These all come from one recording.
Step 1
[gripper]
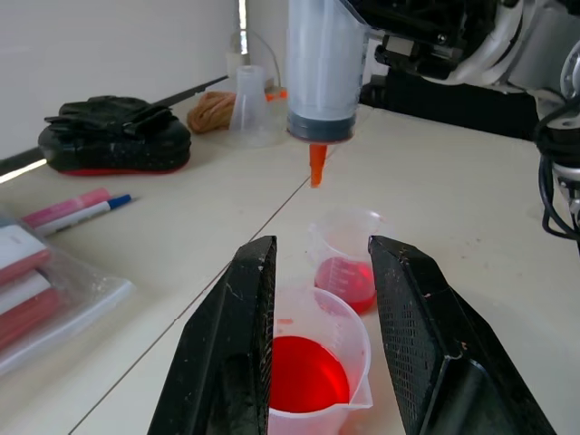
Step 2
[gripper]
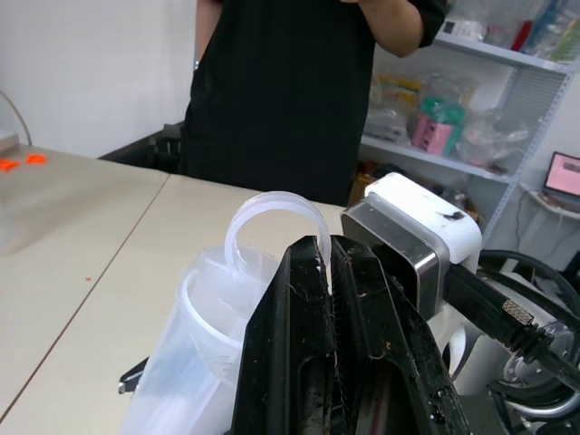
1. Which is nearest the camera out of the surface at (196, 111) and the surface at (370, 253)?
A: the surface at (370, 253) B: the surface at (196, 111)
A: the surface at (370, 253)
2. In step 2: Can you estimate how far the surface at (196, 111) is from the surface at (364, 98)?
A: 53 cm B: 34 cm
B: 34 cm
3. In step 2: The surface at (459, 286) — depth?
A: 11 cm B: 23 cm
A: 11 cm
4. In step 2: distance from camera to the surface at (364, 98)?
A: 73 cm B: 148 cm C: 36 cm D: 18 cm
A: 73 cm
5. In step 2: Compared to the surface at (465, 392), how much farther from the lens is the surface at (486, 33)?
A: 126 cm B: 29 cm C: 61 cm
A: 126 cm
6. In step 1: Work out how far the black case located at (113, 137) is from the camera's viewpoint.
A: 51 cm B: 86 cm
A: 51 cm
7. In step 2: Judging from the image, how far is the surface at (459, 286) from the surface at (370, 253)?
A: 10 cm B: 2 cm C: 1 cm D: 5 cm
D: 5 cm
